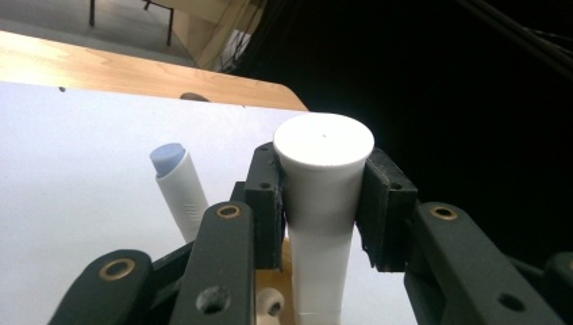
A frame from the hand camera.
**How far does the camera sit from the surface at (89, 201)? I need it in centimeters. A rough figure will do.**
Depth: 19 cm.

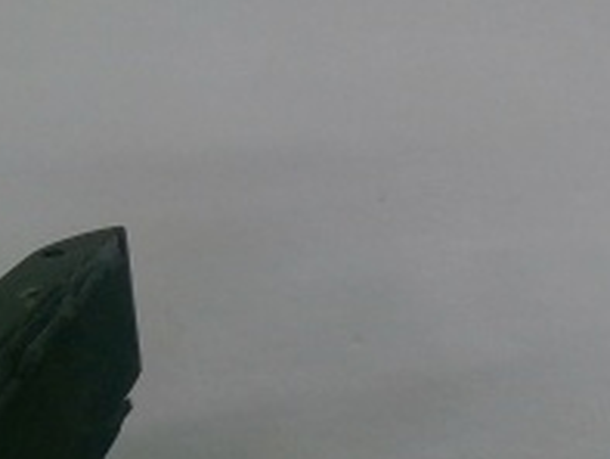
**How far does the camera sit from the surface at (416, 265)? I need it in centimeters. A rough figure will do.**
Depth: 15 cm.

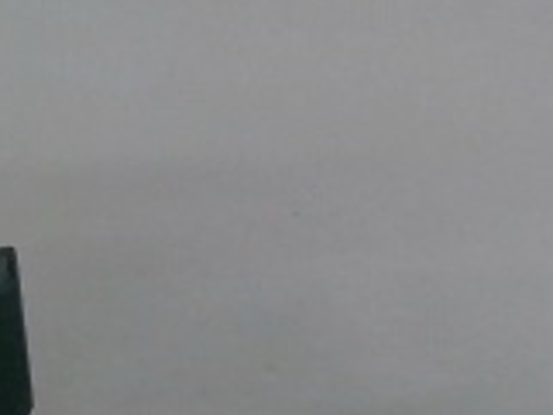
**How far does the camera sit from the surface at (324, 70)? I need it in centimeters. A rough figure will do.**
Depth: 20 cm.

